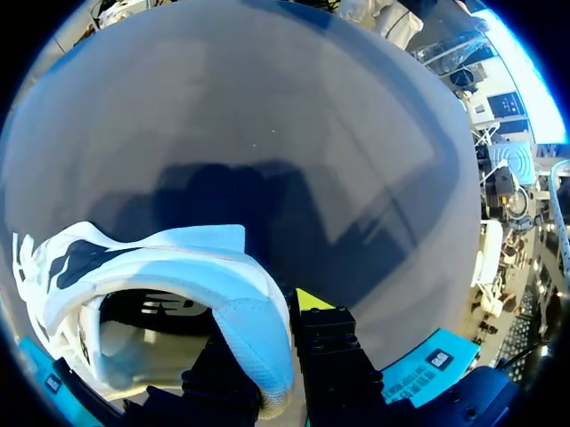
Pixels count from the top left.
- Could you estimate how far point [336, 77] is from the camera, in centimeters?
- 17.0 centimeters
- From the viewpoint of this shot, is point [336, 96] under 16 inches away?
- Yes
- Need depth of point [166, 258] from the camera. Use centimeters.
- 7.2 centimeters
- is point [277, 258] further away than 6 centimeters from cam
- Yes
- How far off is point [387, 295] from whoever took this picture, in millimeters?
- 203 millimeters
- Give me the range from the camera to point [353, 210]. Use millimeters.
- 180 millimeters
